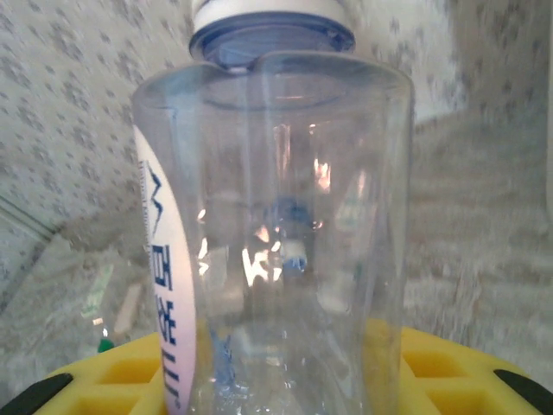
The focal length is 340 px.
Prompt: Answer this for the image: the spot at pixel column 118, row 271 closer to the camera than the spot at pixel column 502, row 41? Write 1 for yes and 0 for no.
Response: 0

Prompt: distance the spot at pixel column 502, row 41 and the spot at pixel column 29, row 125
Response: 0.719 m

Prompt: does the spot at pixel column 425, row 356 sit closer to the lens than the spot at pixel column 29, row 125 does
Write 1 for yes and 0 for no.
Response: 1

